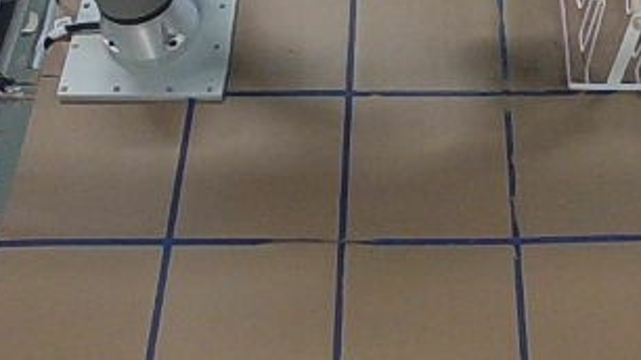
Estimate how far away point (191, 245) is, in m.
1.06
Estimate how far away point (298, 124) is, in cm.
115.4
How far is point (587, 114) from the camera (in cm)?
115.5
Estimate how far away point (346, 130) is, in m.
1.15
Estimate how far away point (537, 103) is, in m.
1.17
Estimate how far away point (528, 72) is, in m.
1.19
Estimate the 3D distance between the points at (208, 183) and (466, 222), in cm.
37.4
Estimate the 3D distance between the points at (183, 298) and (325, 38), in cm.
45.2
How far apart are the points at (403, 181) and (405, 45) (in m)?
0.24
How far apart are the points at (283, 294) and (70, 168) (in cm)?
37.6
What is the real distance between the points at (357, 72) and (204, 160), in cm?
26.4
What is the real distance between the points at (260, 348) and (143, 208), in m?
0.27
